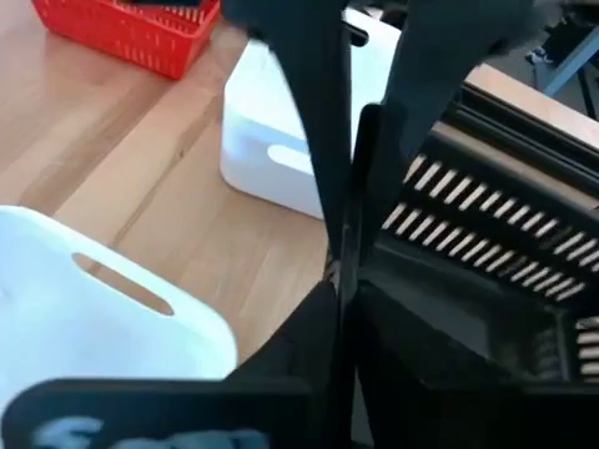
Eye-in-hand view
### Of the black basket located at (x=524, y=275) and the spot at pixel (x=172, y=135), which sits deeper in the scene?
the spot at pixel (x=172, y=135)

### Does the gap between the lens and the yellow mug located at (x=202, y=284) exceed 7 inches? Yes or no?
not in the image

